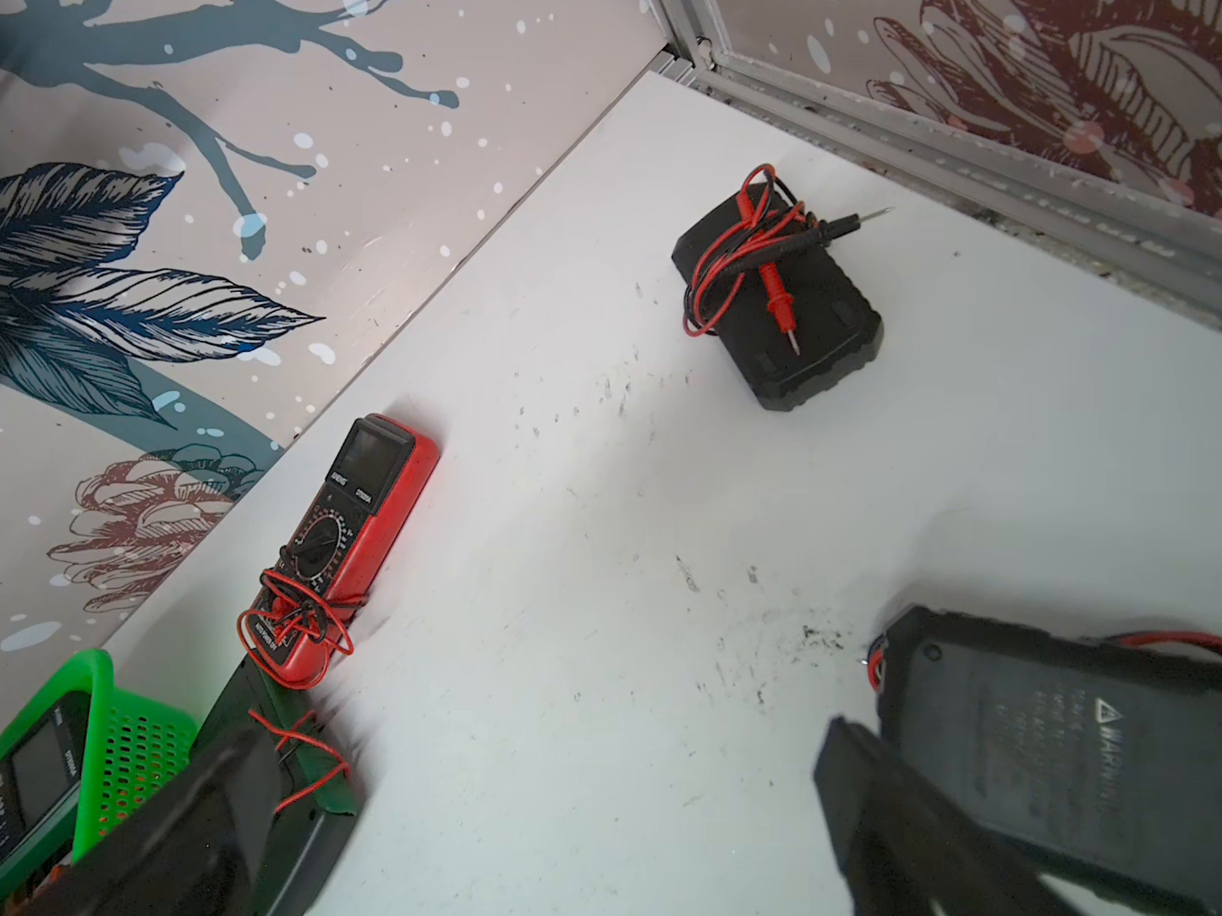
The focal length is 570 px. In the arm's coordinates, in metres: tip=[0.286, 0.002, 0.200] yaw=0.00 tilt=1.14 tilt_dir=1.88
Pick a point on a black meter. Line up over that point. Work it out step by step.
Black meter: at (1132, 759)
Going straight down, the gripper lands at: (807, 801)
Gap right in the picture ≈ 0.097 m
Gap up in the picture ≈ 0.007 m
Picture right, in the arm's axes = (cos(yaw), sin(yaw)) = (cos(0.00), sin(0.00)) = (1.000, 0.000)
Picture up, in the arm's axes = (-sin(yaw), cos(yaw)) = (0.000, 1.000)
Move = gap right · picture right + gap up · picture up = 0.097 · (1.000, 0.000) + 0.007 · (0.000, 1.000) = (0.097, 0.007) m
Goal = tip + move = (0.286, 0.002) + (0.097, 0.007) = (0.383, 0.009) m
Distance to move = √(0.097² + 0.007²) = 0.097 m
Lined up to begin with (within 0.02 m)? 0.097 ≥ 0.02, so no
